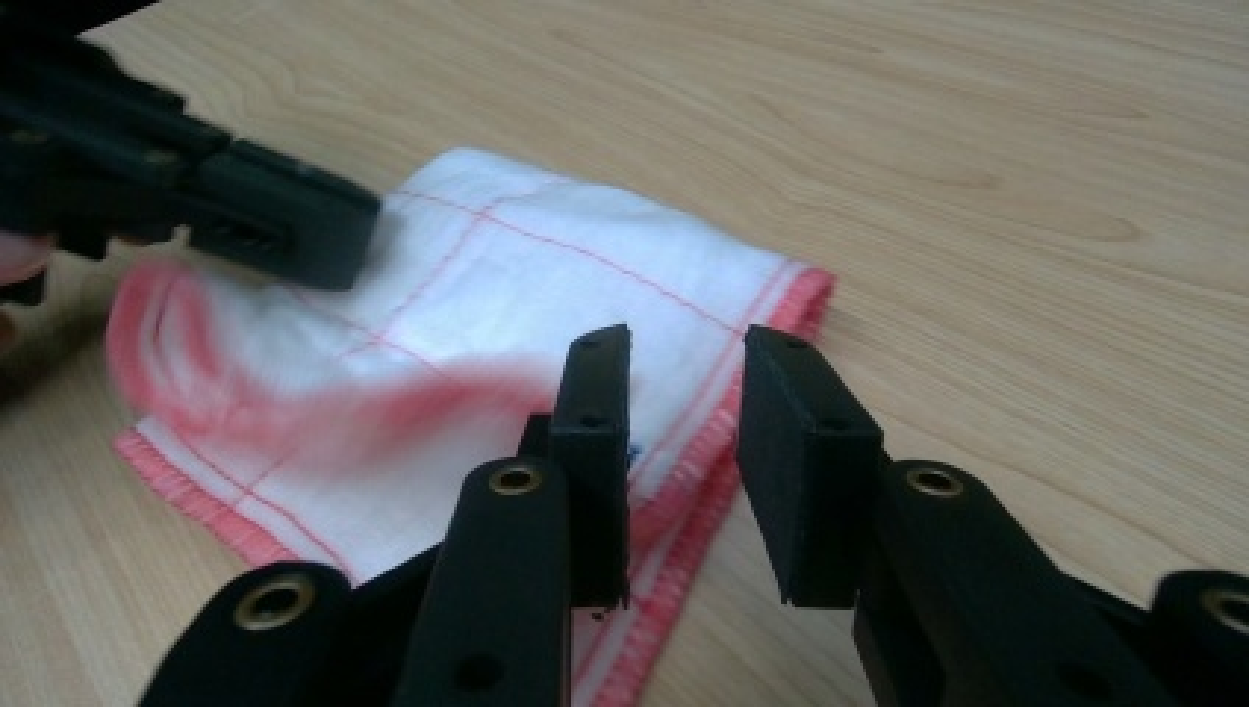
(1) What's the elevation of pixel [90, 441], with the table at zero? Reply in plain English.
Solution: It's 0.0 in up.
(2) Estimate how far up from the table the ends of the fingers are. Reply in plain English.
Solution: The tips are 2.0 in up.
